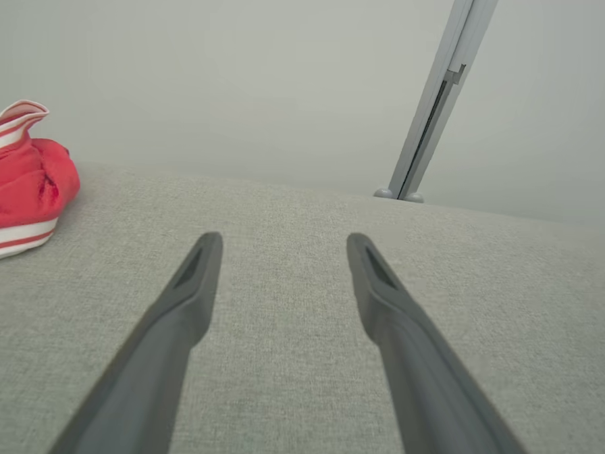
Q: Next: the spot at (539,5) or the spot at (119,312), which is closer to the camera?
A: spot at (119,312)
Q: What distance separates the spot at (381,102) from the camera (centimeters)? Number only.
A: 61.1
Q: Quick one: depth of the spot at (487,190) (centimeters)? Number only.
A: 71.9
Q: Of the spot at (382,205) and the spot at (172,240), which sits deeper in the scene?
A: spot at (382,205)
Q: What depth would a depth sensor at the camera report for the spot at (22,78) (centimeters)? Number only.
A: 57.5
Q: Find the real distance, not the image one, between the spot at (119,312) and the spot at (22,78). Give it in centimeters. Number only.
A: 64.7
